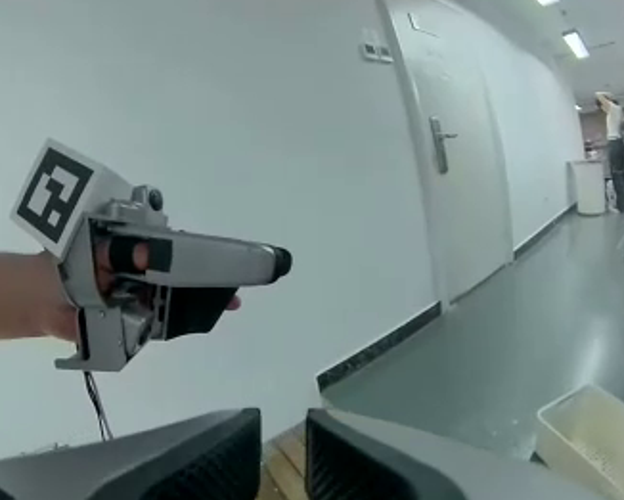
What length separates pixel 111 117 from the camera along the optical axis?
76.2 centimetres

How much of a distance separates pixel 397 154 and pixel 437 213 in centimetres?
43.8

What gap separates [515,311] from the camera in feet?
4.873

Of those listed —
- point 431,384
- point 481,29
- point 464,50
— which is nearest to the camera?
point 431,384

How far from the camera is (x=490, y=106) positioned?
2080 mm

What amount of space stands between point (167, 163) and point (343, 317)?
93.6cm

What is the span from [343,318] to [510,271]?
5.495 feet

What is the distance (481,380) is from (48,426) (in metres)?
1.616

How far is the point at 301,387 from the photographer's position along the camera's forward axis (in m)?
1.149

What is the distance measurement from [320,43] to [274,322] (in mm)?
1247

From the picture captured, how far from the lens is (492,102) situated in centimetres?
210.7

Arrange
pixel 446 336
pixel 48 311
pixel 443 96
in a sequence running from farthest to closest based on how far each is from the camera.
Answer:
pixel 443 96
pixel 446 336
pixel 48 311

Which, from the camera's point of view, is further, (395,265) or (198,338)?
(395,265)

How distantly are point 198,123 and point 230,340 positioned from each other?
77.5cm

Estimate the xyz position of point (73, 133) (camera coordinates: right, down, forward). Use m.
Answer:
(-0.730, -0.379, 0.701)

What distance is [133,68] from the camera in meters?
0.785

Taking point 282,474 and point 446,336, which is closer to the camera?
point 282,474

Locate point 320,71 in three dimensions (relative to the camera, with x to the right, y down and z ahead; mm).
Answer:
(47, -789, 1180)

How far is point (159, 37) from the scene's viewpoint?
822mm

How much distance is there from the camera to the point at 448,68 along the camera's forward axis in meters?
1.748

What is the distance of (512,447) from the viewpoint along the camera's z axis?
68.7 centimetres

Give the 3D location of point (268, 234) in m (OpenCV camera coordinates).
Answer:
(-0.159, -0.058, 1.060)

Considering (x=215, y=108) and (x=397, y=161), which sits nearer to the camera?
(x=215, y=108)
